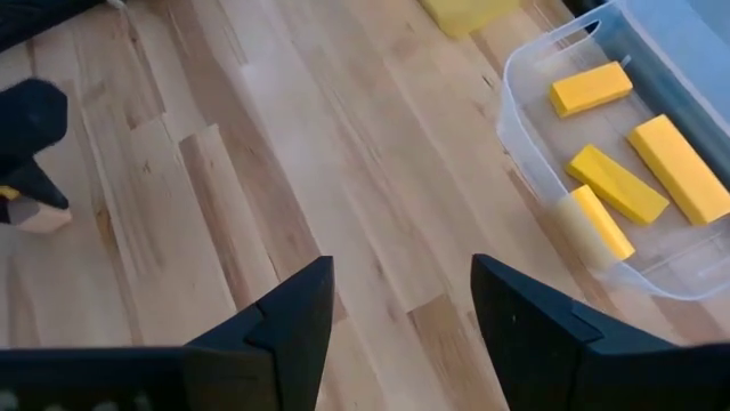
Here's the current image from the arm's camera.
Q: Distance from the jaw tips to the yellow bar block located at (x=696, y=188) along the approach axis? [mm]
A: approx. 177 mm
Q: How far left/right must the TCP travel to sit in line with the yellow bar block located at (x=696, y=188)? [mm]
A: right 243 mm
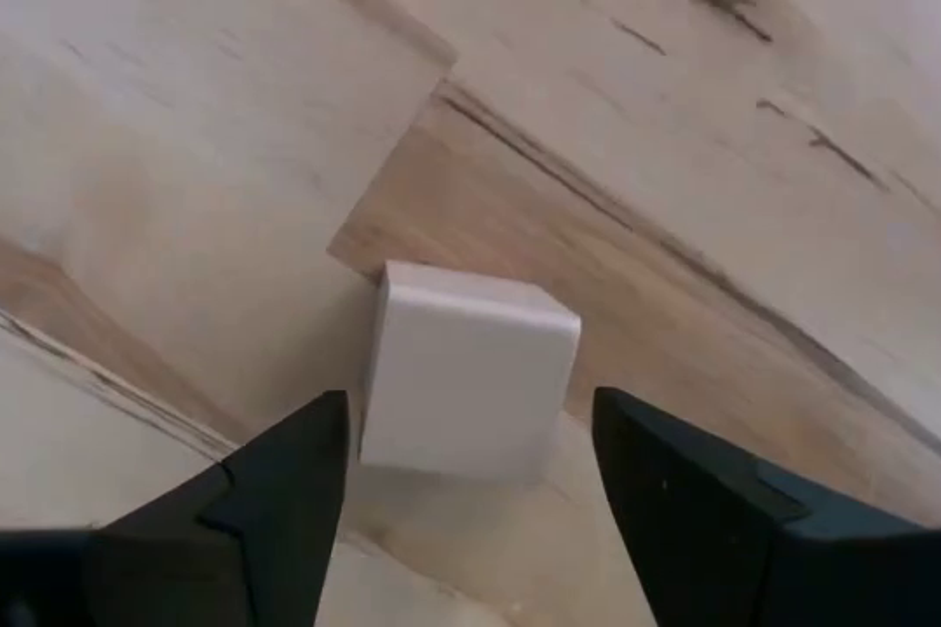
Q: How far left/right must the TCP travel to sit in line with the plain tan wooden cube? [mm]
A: left 2 mm
